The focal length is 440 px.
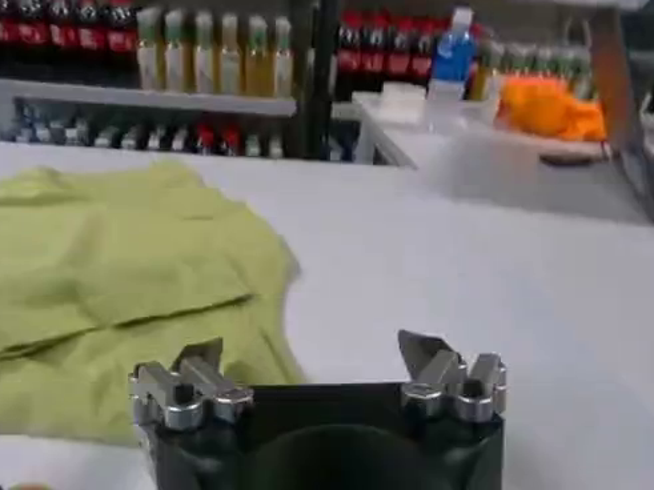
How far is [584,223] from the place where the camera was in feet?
1.705

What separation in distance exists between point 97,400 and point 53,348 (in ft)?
0.173

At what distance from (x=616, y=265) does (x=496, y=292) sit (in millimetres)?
159

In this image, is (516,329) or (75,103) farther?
(75,103)

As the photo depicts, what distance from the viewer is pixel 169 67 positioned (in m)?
1.175

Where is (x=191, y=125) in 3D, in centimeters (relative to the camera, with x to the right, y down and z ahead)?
(-44.4, -38.7, 141.9)

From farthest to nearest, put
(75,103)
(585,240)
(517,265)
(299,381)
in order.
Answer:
(75,103)
(585,240)
(517,265)
(299,381)

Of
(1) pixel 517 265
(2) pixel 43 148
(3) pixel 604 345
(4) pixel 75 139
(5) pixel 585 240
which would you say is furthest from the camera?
(4) pixel 75 139

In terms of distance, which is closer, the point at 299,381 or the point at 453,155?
the point at 299,381

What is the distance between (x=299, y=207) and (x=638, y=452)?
33.4cm

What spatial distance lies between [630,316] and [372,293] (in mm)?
205

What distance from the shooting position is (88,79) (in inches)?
45.38

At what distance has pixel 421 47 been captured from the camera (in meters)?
1.265

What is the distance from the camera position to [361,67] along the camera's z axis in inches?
49.45

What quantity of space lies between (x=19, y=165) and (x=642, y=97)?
154.7 centimetres

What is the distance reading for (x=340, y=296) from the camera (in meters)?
0.330

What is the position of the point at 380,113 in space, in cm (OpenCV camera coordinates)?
(11.1, -27.6, 94.2)

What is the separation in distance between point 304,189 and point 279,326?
0.250m

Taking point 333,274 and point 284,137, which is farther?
point 284,137

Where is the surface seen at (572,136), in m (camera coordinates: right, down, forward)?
(0.485, -0.215, 0.901)

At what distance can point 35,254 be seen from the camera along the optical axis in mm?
321

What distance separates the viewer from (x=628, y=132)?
0.584 metres

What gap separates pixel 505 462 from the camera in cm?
22.0
